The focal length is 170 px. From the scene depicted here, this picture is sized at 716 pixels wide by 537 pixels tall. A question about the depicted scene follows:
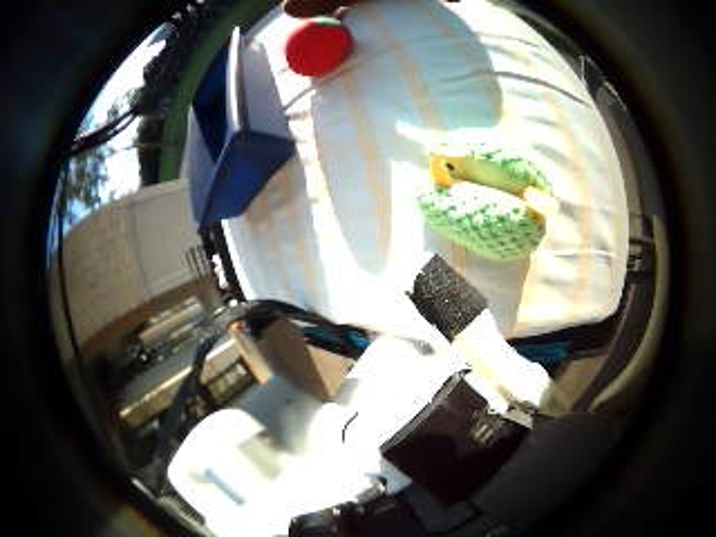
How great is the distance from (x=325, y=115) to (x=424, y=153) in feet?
0.399

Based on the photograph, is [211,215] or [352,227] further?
[211,215]

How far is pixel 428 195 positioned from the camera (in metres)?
0.097

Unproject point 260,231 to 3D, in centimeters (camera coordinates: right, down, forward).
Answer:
(-17.3, -5.9, 28.0)

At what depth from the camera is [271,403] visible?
2.638 m

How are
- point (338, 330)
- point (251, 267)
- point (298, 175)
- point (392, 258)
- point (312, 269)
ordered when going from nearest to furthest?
point (392, 258), point (298, 175), point (312, 269), point (338, 330), point (251, 267)

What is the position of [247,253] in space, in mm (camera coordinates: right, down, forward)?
(-241, -22, 337)

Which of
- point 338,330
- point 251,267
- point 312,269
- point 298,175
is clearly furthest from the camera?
point 251,267

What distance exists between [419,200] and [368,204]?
0.068 metres

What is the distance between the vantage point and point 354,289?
20.9 cm

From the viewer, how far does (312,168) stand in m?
0.183

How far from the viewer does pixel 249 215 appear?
0.942ft

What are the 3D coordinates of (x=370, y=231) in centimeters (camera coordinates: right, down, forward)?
(1.4, -3.3, 17.3)

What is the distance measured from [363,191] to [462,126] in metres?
0.108

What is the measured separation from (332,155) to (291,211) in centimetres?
9.6

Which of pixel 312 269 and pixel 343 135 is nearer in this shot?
pixel 343 135

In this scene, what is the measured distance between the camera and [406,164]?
133 millimetres

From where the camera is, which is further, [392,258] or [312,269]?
[312,269]

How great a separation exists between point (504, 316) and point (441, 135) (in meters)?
0.173

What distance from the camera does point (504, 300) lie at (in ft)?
0.403

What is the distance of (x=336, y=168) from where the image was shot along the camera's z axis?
0.551ft

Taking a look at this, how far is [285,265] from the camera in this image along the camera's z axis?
268mm

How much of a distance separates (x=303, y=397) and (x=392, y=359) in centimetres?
381.4
